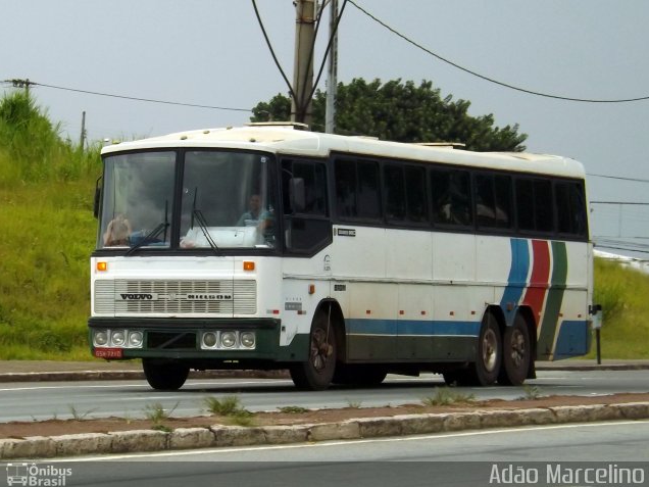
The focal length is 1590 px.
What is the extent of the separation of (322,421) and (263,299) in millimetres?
6258

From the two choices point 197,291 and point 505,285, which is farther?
point 505,285

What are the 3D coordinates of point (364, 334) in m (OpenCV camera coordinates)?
(0.55, 1.25, 21.84)

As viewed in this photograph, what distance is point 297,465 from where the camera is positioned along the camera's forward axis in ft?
38.0

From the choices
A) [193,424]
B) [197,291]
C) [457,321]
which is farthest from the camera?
[457,321]

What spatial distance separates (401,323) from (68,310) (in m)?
12.7

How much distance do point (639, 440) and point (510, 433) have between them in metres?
1.18

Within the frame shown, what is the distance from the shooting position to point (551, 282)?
25.7 m

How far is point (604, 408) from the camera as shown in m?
16.2

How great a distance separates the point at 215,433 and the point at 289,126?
9828mm

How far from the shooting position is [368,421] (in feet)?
45.5

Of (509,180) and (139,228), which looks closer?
(139,228)

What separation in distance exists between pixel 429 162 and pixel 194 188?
4541mm

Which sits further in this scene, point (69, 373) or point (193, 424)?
point (69, 373)

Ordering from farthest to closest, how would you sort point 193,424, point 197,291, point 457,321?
point 457,321
point 197,291
point 193,424

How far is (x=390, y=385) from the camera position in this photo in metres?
24.9

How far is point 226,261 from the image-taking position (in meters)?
20.0

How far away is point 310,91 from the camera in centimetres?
2809

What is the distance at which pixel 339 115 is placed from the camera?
78.2m

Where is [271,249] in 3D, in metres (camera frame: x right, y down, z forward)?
(-0.66, 0.08, 20.11)

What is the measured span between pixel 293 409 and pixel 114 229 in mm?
6752

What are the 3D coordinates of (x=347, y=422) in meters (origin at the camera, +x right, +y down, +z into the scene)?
(0.20, 1.54, 13.70)

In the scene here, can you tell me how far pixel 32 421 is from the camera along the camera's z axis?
46.4 feet
